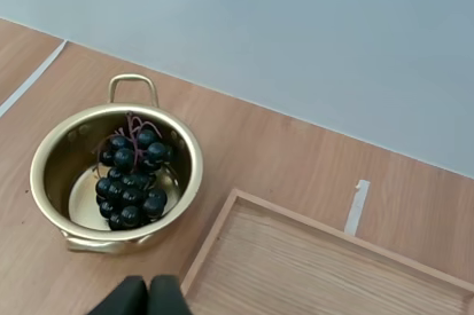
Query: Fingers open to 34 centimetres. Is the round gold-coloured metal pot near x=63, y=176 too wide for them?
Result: nope
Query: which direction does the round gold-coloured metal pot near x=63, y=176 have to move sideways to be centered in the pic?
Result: right
